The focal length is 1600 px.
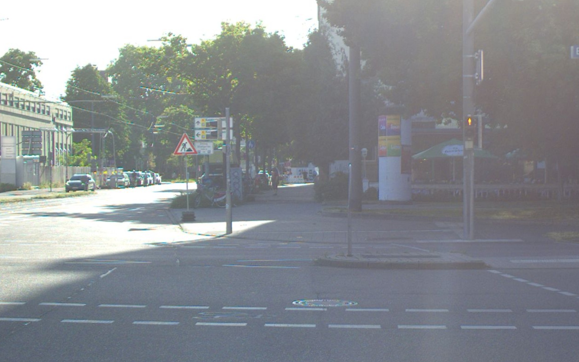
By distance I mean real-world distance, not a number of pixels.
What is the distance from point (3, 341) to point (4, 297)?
455cm

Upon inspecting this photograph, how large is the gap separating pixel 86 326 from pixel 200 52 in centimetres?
6106

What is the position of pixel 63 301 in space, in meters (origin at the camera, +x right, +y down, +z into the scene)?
(-2.65, 1.40, 18.74)

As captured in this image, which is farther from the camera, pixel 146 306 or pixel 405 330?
pixel 146 306

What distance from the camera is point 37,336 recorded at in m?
15.1

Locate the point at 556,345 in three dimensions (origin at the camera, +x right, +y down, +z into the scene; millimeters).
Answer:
(2487, 1528, 14797)

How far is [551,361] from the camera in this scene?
13.8 meters

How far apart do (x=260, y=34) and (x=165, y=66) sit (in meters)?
5.94

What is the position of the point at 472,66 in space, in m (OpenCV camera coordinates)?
(5.19, -3.21, 45.12)

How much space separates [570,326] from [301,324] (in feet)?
9.26

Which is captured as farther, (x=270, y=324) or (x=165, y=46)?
(x=165, y=46)

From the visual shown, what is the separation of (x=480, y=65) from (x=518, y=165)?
3706 cm

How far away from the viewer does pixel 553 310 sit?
18213mm

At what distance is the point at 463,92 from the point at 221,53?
32.5m

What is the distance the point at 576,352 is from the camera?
47.4ft

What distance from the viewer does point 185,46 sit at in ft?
256

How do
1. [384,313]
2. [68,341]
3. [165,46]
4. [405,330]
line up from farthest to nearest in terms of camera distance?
[165,46]
[384,313]
[405,330]
[68,341]

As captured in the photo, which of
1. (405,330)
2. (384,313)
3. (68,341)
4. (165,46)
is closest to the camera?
(68,341)

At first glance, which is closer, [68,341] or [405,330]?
[68,341]

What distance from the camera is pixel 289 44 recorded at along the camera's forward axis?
75850 mm

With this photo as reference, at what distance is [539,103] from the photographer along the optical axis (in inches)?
1908

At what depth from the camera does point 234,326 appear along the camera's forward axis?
642 inches

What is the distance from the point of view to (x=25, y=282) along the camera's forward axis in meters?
21.4
